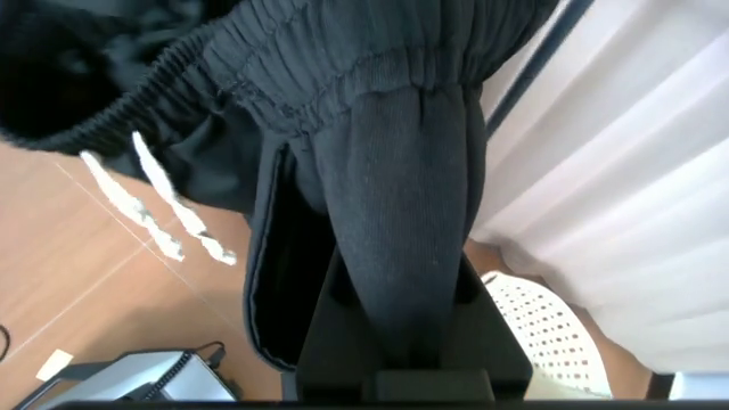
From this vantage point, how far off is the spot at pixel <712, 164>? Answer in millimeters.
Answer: 766 millimetres
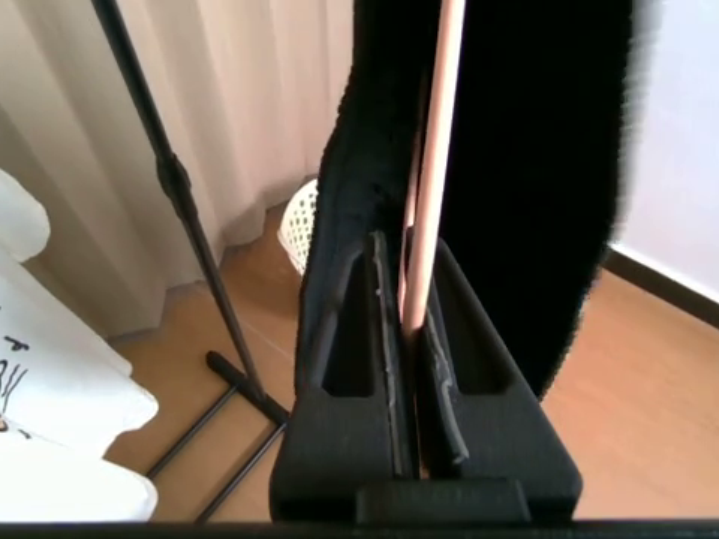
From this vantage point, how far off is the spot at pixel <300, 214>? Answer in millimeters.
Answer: 1315 millimetres
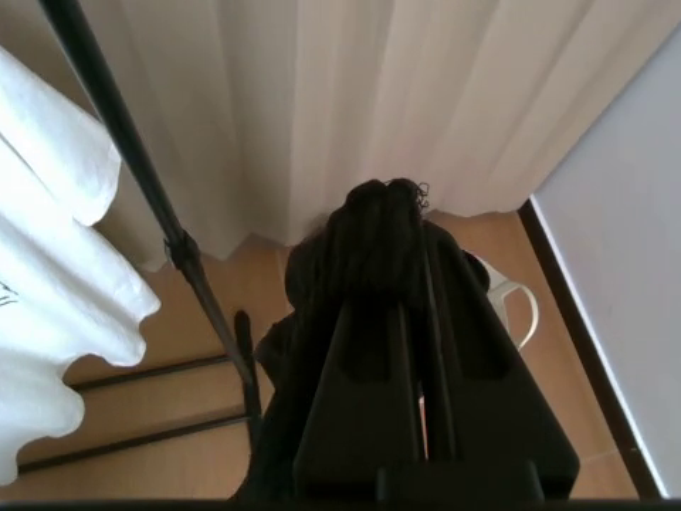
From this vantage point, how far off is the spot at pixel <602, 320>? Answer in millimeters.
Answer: 1276 millimetres
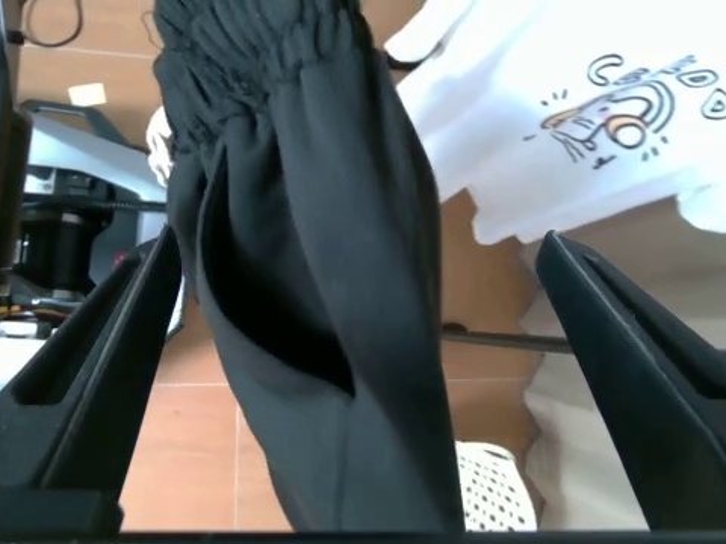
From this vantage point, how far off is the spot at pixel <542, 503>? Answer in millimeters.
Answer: 1369 millimetres
